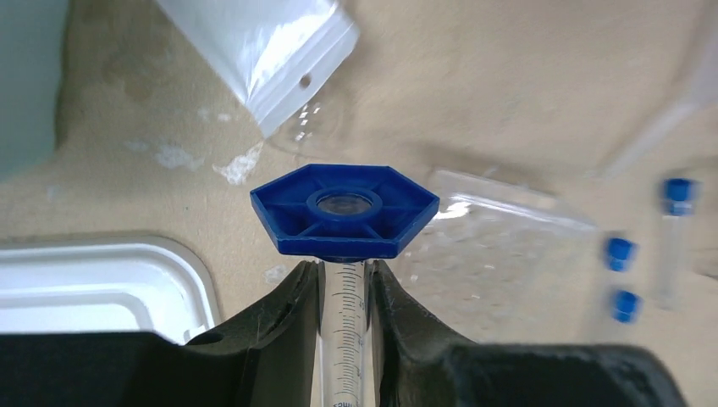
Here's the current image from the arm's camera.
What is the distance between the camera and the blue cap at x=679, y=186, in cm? 19.4 cm
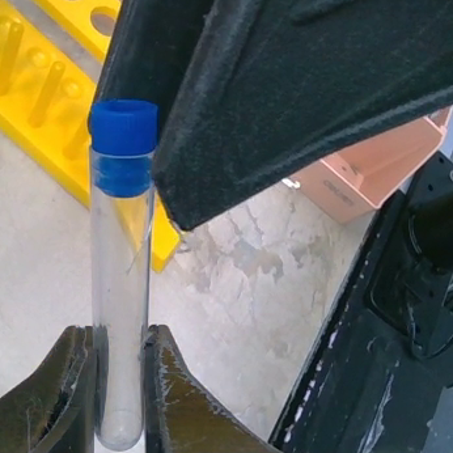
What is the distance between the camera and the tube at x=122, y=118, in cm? 10.2 cm
